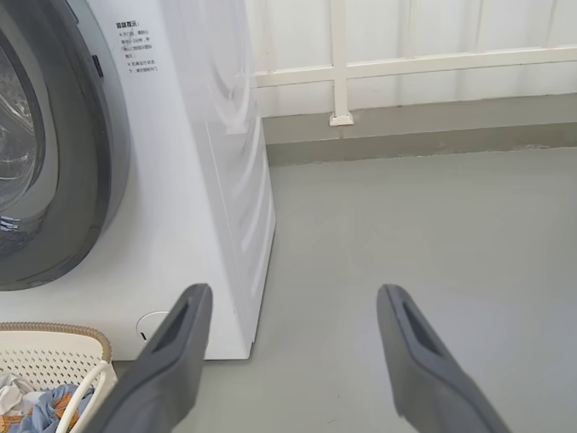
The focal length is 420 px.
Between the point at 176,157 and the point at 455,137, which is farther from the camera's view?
the point at 455,137

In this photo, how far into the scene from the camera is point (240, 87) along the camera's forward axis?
0.662 meters

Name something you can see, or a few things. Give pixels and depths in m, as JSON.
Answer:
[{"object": "white railing", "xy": [504, 54], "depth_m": 1.129}]

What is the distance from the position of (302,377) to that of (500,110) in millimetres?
1016

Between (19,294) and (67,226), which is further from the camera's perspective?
(19,294)

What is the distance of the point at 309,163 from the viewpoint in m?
1.248

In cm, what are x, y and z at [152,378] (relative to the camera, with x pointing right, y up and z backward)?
(-2.2, -2.7, -6.8)

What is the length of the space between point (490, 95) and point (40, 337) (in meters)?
1.328

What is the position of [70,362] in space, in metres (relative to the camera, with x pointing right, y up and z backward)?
(-0.315, -0.211, -0.594)

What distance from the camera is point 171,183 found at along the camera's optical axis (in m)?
0.466

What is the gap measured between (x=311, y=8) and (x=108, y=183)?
937 millimetres

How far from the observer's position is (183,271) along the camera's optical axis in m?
0.533

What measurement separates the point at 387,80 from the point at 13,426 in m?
1.232

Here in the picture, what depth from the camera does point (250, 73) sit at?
738 millimetres

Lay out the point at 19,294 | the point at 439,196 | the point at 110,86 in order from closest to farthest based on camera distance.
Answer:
1. the point at 110,86
2. the point at 19,294
3. the point at 439,196

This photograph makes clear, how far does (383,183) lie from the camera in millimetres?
1092

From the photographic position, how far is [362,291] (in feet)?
2.484

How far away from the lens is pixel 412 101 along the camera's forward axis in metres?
1.346
